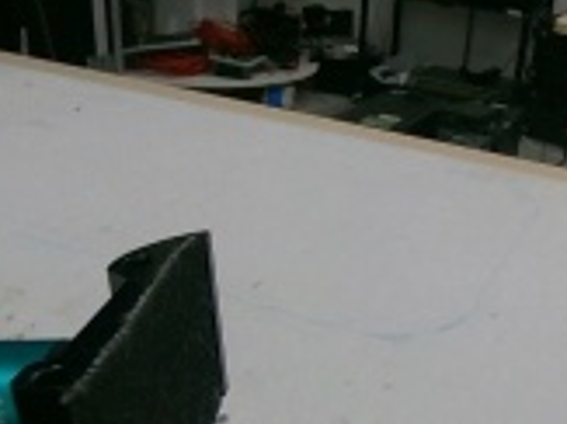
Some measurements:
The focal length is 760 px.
the spot at [419, 401] depth (m)	0.22
more distant: the spot at [85, 217] or the spot at [321, 85]	spot at [321, 85]
the spot at [408, 8] vs the spot at [554, 106] nearer	spot at [554, 106]
distance camera to the spot at [1, 29] (m)	2.10
depth to the spot at [544, 99] (m)	2.60
